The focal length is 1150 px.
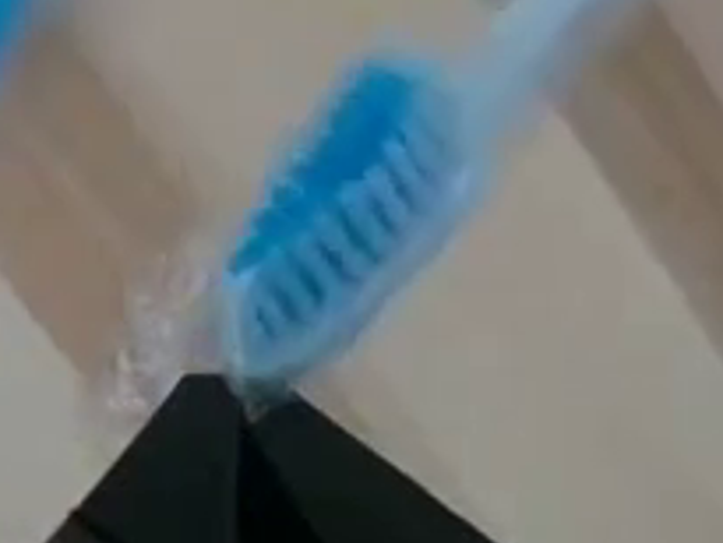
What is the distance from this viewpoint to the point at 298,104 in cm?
17.5

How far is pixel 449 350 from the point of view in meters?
0.189

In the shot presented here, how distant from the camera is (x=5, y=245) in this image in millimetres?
184

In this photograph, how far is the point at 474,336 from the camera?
18.8 centimetres

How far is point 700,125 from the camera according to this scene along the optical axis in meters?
0.175

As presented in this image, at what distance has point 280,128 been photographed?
176 mm

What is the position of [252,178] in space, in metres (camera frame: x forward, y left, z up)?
(0.179, 0.017, 0.015)

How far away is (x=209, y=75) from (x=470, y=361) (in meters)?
0.061

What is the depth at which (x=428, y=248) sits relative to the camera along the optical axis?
0.182 meters

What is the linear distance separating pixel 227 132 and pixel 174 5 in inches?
0.83

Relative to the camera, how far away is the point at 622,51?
0.563 feet

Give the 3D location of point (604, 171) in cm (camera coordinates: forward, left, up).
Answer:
(17.8, -3.4, 1.5)

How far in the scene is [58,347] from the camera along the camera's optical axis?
19.1 cm

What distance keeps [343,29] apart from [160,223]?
4.2 cm

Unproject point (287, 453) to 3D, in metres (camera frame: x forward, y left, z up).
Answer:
(0.087, 0.006, -0.014)

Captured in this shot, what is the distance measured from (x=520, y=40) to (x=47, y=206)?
0.077m

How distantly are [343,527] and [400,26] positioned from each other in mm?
109
